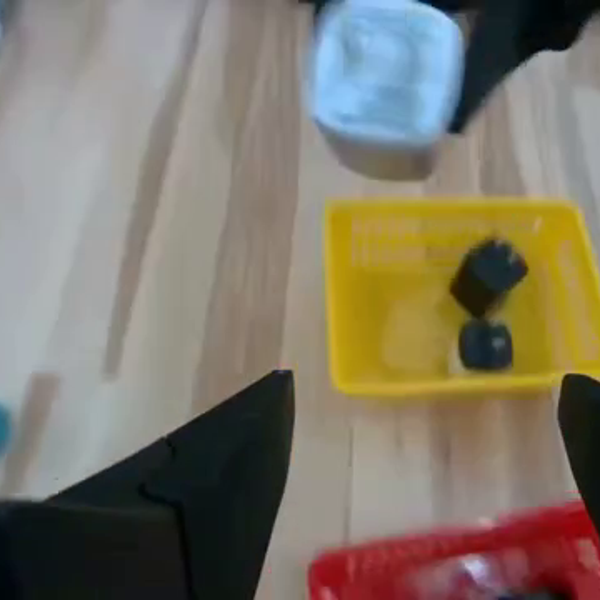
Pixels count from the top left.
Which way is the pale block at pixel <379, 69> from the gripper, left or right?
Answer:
Left.
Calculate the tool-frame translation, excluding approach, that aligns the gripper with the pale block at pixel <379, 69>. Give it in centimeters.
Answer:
1.0cm to the left; 6.2cm up.
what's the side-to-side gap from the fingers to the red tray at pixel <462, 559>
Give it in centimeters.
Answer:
2.9cm to the right.
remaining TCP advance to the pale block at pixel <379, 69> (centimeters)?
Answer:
2.2cm.
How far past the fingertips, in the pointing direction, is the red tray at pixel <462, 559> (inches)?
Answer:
3.9in.
